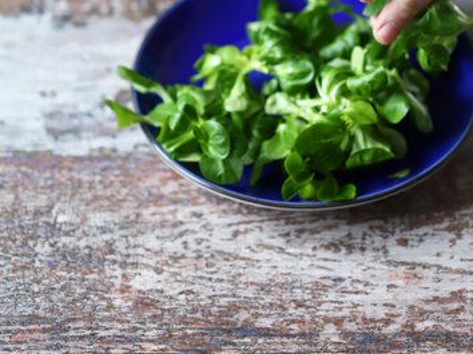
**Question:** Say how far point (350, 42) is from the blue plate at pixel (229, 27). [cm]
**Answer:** 9.4 cm.

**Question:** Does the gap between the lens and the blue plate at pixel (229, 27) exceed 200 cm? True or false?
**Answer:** False.

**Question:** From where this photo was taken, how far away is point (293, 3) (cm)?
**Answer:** 95.4 cm.

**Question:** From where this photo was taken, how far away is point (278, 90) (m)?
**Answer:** 0.870 m.

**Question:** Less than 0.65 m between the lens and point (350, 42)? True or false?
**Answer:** False.

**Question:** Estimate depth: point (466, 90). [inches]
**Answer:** 34.6 in.

